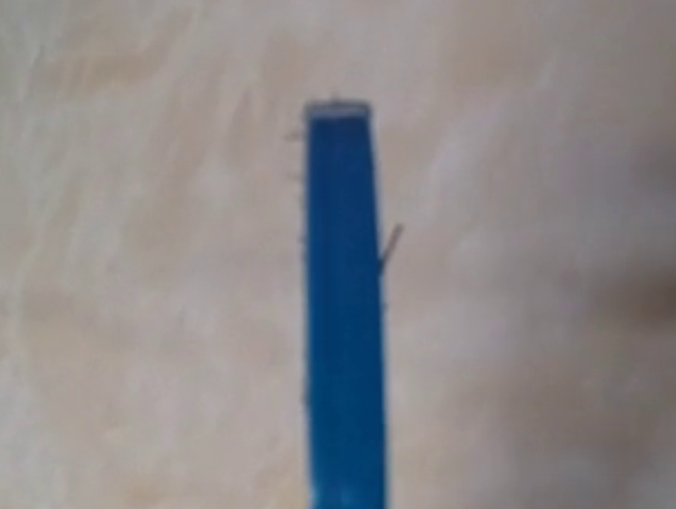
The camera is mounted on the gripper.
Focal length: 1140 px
Estimate the distance from the camera to pixel column 32, row 306. No need to be exact. Roughly 0.35 m.
Estimate the distance from the camera to pixel column 105, row 454. No need to be exact. Roughly 0.31 m.
How far does the camera sit from pixel column 554, row 112? No need to be exact. Roughly 0.24 m.
Please tell me the depth of pixel column 39, row 204 as seen from the camera. No need to be exact. Roughly 0.36 m.
Where along the depth axis is pixel column 52, row 418, counting from the camera? No need to be exact. Roughly 0.33 m.
